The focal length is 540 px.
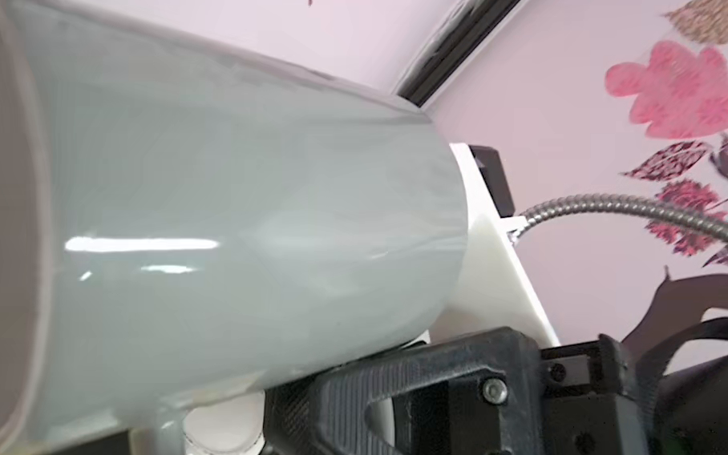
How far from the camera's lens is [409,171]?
130mm

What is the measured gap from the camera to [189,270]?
0.083 m

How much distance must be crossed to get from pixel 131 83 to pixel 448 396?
0.436ft

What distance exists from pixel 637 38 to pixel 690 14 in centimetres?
5.9

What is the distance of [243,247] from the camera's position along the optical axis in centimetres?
9.0

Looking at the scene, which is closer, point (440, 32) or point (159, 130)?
point (159, 130)

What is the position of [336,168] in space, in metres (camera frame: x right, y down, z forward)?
(-0.006, -0.011, 0.110)

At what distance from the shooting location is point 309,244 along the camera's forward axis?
10.2cm

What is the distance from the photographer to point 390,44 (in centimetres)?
87.3

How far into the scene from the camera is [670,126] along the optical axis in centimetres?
70.9

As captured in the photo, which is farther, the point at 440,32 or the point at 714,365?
the point at 440,32

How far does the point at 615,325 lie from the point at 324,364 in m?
0.707

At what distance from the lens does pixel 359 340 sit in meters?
0.127

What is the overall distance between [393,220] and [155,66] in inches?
2.34

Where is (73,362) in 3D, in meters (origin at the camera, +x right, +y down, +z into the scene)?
(-0.042, 0.018, 0.073)

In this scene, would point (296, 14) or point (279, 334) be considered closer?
point (279, 334)

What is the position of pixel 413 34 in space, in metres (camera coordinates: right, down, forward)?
(0.073, -0.284, 0.880)

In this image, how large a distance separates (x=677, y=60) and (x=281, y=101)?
2.430 ft

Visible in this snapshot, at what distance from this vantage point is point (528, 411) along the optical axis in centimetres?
17.2

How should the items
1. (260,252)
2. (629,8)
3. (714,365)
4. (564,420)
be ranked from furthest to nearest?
(629,8), (714,365), (564,420), (260,252)

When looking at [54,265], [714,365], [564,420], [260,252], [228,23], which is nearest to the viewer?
[54,265]

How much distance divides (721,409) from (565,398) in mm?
75

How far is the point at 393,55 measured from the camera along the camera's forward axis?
892 millimetres
